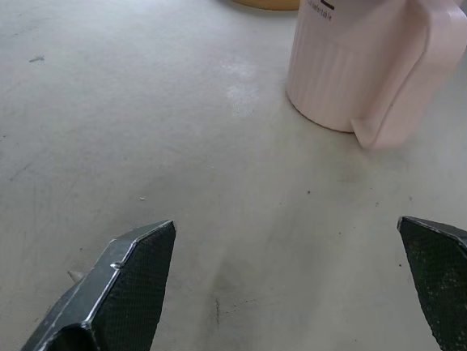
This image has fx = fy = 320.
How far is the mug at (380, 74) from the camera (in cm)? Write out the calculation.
Actual size ≈ 8.7 cm
Edges: (288, 74), (449, 74)
Apparent size = 449 - 288 = 161 px
Distance from the camera = focal length · actual size / apparent size = 320 · 8.7 / 161 = 17.3 cm
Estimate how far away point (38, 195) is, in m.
0.148
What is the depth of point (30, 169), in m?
0.156
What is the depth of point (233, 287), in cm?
13.0
